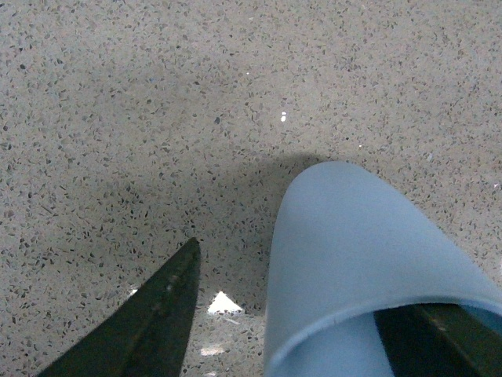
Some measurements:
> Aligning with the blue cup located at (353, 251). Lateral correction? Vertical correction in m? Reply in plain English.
Centering the claw on the blue cup located at (353, 251) means moving it 0.018 m to the right and 0.016 m up.
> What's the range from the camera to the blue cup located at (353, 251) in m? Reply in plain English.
By my estimate, the blue cup located at (353, 251) is 0.081 m from the camera.
